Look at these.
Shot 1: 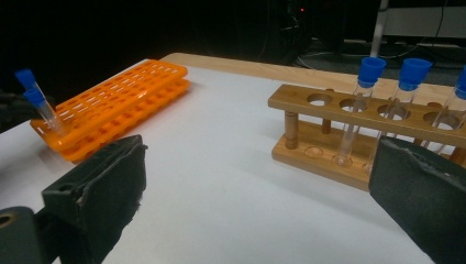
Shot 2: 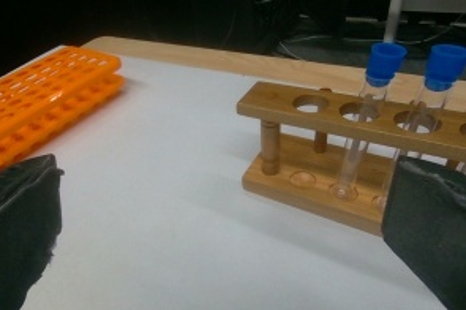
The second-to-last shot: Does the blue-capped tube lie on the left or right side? Right.
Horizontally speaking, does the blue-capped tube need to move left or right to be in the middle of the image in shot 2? Left.
